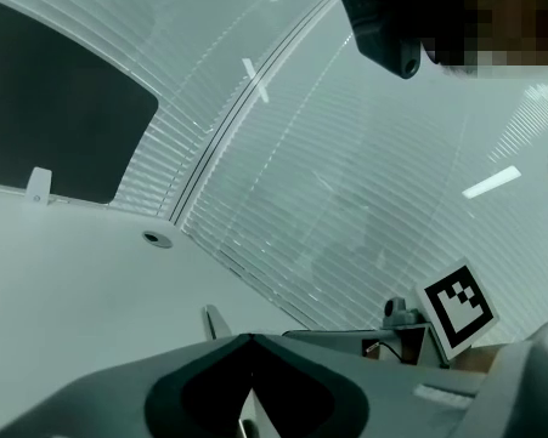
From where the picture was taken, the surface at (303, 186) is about 46.1 cm away.
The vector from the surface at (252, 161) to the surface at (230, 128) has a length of 13.7 cm.
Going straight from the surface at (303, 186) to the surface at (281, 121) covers 21.0 cm.
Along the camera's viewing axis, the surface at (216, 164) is 54.1 cm out.
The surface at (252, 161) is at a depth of 51.3 cm.
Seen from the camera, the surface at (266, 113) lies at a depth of 53.2 cm.
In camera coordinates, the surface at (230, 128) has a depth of 53.2 cm.
